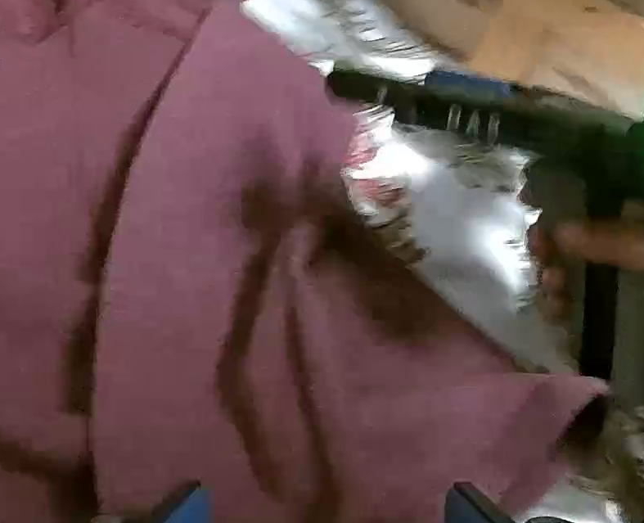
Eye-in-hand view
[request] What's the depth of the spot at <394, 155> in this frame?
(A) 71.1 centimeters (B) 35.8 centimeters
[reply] (B) 35.8 centimeters
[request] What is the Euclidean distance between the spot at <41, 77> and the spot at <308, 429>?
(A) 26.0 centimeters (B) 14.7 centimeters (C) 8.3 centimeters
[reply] (A) 26.0 centimeters
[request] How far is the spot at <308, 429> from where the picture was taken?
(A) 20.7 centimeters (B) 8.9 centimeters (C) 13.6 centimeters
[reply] (A) 20.7 centimeters
